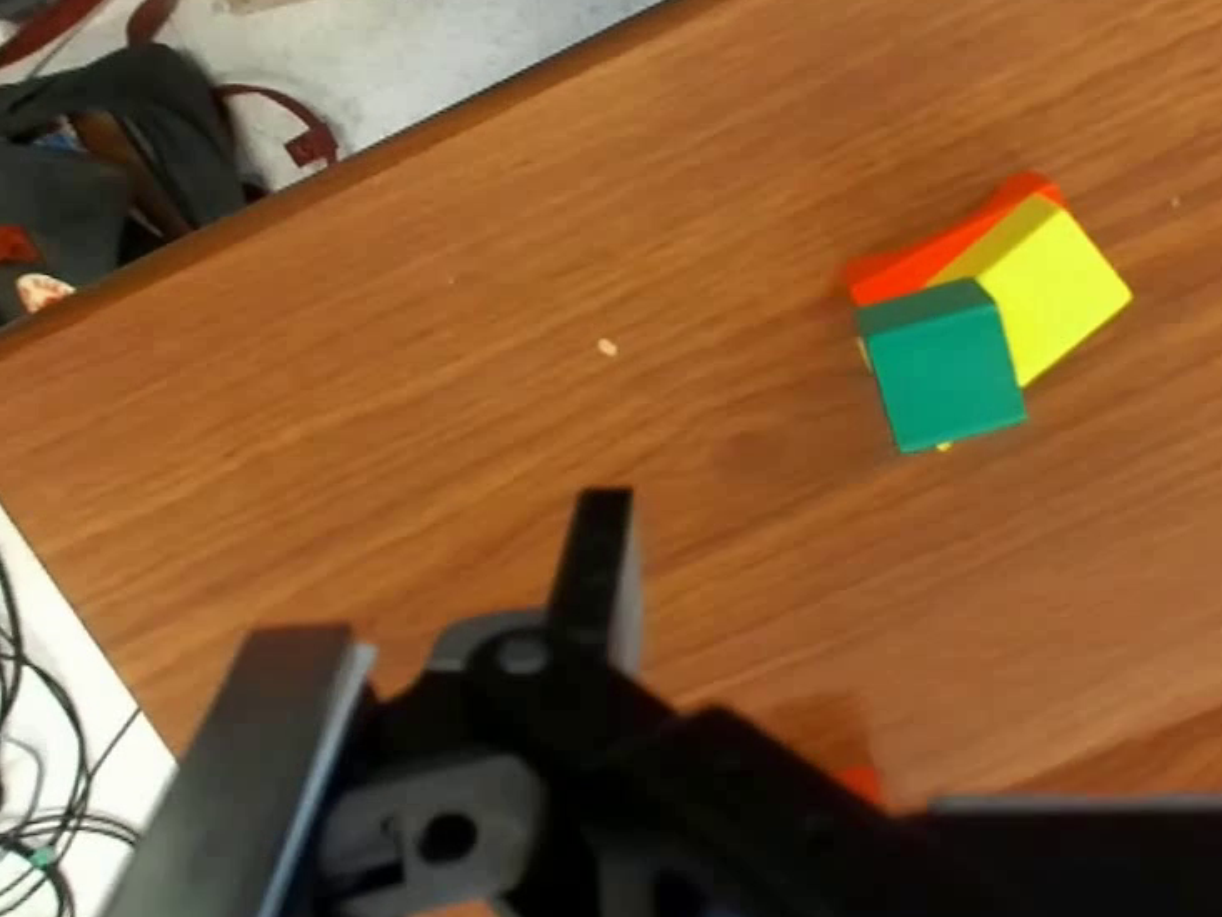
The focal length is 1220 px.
Input: I'm curious how wide the green block seen at (934, 334) is. I need it in millimeters.
Output: Approx. 28 mm.
Input: distance from camera to the yellow block seen at (1037, 262) in millimeters?
Output: Approx. 286 mm.
Input: Report the point-to-point distance between the green block seen at (934, 334) and the yellow block seen at (1037, 262). I need it in millimeters.
Output: Approx. 43 mm.
Input: Could you estimate how far the green block seen at (934, 334) is from the camera in millimeters?
Output: Approx. 258 mm.
